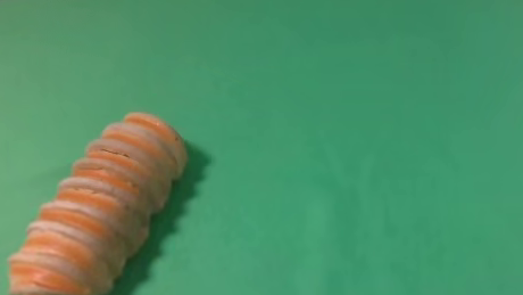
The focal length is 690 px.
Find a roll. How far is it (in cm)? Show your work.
Location: (94, 214)
Edge pixels: (58, 187), (140, 246)
Apparent size = sqrt((140 - 58)^2 + (246 - 187)^2) = 101 px
Real size: about 6.2 cm
Depth = focal length * real size / apparent size = 690 * 6.2 / 101 = 42.4 cm
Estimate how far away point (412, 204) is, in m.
0.46
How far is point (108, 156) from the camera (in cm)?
43.6
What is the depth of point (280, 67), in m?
0.56
